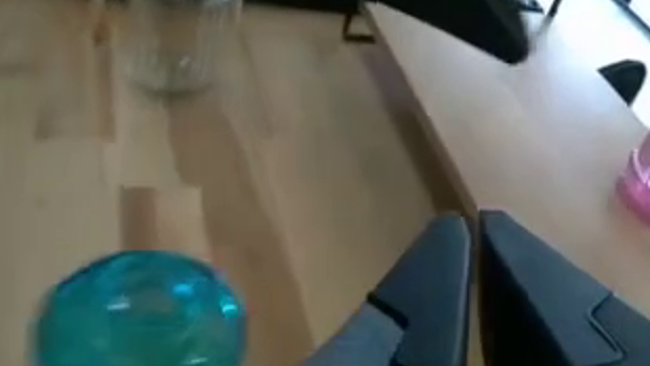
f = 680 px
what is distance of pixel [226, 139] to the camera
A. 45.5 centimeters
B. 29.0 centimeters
A
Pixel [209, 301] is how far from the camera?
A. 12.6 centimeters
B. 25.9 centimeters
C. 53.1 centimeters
B
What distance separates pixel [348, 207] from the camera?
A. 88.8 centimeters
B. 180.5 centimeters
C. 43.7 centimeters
C
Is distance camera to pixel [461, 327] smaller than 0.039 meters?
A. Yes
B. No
B
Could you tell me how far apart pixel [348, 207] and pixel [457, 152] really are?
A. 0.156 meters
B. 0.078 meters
B
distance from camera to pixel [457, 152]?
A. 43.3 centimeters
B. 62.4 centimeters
A
